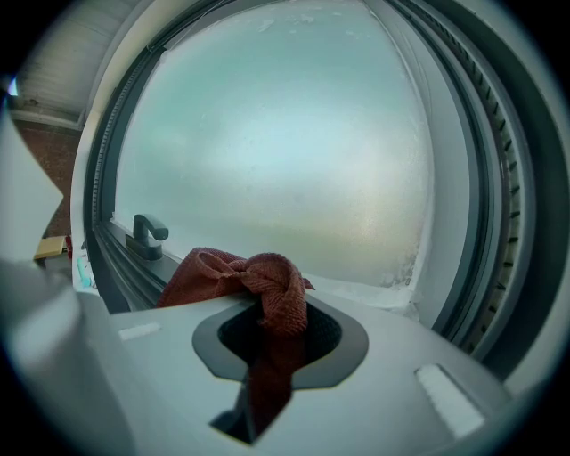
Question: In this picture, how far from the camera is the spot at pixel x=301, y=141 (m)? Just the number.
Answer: 0.119

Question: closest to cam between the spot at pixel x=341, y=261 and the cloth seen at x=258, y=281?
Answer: cloth seen at x=258, y=281

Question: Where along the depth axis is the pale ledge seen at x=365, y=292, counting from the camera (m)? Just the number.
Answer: 0.113

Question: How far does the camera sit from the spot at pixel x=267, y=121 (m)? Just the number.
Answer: 0.126

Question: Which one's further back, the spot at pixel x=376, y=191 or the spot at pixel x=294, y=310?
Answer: spot at pixel x=376, y=191

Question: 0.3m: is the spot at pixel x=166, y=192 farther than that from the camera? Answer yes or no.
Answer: no

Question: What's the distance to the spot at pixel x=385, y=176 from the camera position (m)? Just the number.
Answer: 0.104

